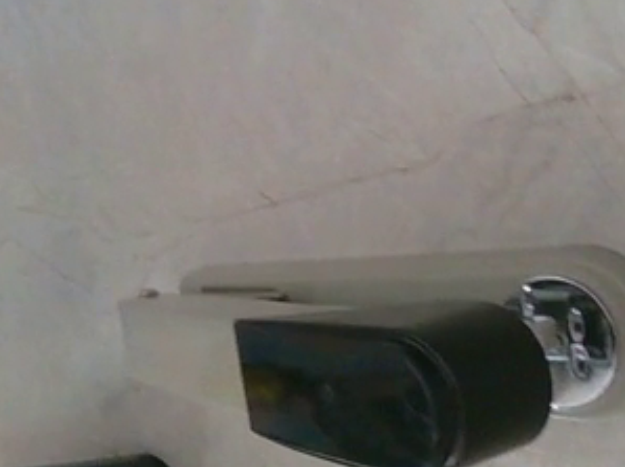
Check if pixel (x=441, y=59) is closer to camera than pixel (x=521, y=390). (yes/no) No.
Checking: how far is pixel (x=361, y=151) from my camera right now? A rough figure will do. 210 millimeters.
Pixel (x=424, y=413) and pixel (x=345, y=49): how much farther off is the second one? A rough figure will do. 81 millimeters.
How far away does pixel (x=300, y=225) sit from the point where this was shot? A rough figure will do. 230 millimeters.
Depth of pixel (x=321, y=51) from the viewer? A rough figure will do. 215 millimeters.
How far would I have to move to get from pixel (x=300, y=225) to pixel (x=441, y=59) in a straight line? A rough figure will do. 64 millimeters.
